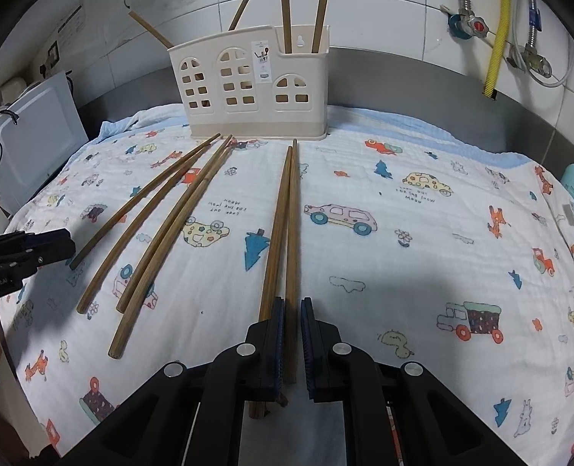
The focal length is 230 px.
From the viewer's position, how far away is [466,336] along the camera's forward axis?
10.1cm

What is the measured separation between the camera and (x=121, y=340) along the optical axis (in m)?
0.110

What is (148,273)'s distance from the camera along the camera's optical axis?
14.4 centimetres

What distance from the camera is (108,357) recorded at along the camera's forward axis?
103 millimetres

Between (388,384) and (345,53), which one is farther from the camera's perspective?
(345,53)

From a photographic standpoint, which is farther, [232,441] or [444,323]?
[444,323]

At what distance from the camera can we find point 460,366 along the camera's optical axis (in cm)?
9.0

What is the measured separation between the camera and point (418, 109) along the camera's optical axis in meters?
0.292

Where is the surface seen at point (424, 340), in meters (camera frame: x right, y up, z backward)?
(0.078, -0.060, -0.105)

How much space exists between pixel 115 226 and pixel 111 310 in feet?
0.319

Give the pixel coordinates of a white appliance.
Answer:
(35, 148)

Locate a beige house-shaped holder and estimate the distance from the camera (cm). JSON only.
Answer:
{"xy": [252, 87], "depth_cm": 22.7}

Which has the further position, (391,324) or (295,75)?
(295,75)

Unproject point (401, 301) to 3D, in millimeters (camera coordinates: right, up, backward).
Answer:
(69, -41, -124)

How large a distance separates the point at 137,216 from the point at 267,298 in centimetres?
15.2

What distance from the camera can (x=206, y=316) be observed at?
0.411 feet

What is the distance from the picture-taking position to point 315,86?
8.60 inches

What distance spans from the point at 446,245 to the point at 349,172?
111 mm

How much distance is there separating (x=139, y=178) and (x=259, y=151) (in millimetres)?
153

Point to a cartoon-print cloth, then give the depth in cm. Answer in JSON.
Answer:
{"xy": [404, 254], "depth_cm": 14.7}
